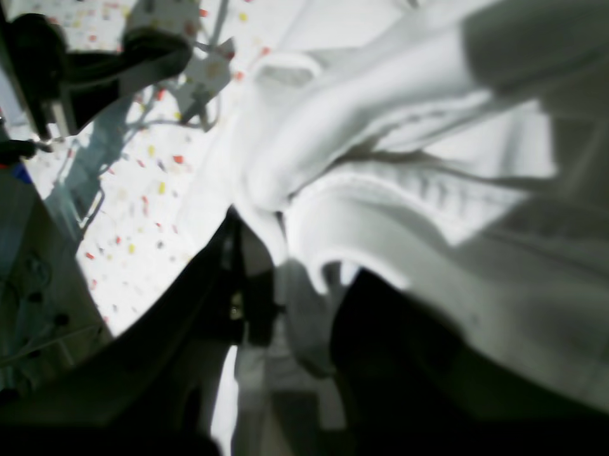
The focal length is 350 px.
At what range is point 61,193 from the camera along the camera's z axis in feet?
1.407

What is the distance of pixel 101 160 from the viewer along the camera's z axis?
0.389m

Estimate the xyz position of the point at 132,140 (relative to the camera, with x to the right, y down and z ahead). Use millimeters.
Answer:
(-185, -95, 362)

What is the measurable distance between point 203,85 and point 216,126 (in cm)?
4.6

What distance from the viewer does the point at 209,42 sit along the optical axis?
318 millimetres

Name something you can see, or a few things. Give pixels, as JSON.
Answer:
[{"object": "shirt", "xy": [354, 114]}]

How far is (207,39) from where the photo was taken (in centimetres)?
31.9

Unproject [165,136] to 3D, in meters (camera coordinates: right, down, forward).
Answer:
(-0.140, -0.092, 0.339)

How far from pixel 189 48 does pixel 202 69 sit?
2.3 cm

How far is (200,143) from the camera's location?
0.316 m

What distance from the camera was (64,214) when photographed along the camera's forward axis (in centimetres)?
42.4

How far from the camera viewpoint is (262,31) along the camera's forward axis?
288mm

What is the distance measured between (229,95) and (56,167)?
0.296m

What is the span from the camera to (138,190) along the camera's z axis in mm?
354
